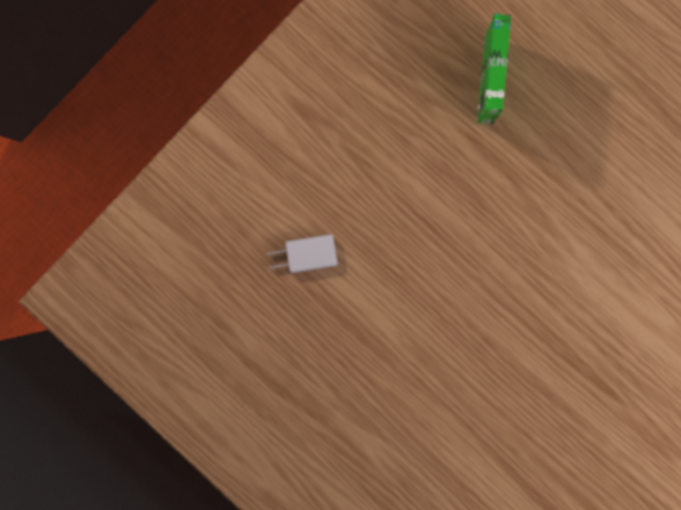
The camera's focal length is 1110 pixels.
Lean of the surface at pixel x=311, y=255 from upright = 90 deg
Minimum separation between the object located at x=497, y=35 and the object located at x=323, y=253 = 7 inches
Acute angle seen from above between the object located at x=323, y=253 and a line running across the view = 9 deg
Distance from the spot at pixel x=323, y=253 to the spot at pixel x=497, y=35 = 10 inches
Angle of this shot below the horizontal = 87 deg
